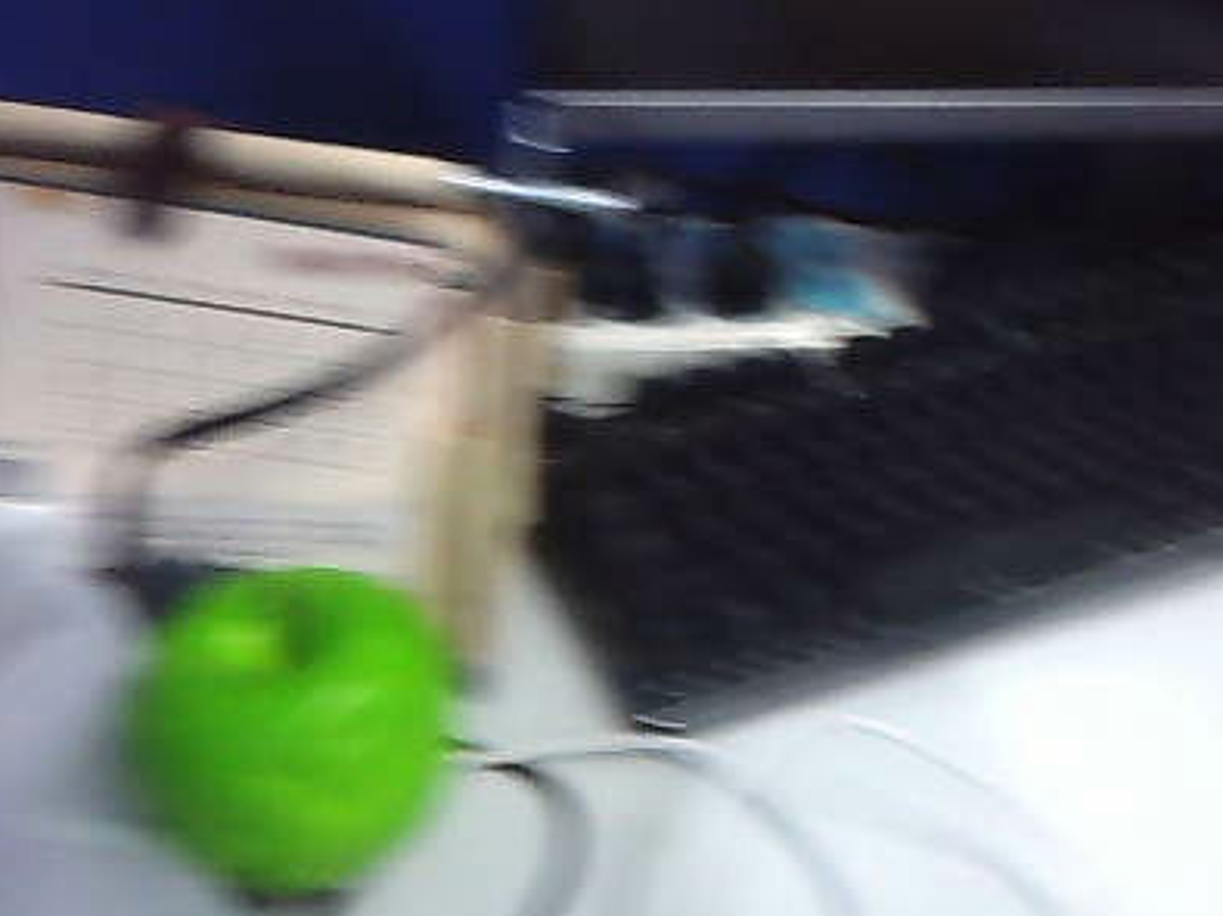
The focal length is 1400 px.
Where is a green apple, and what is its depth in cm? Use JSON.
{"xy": [290, 712], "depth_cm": 33.4}
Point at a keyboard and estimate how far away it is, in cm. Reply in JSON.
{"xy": [786, 523], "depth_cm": 46.3}
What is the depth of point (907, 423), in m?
0.51
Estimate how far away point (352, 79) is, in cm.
59.2
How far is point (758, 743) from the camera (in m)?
0.44
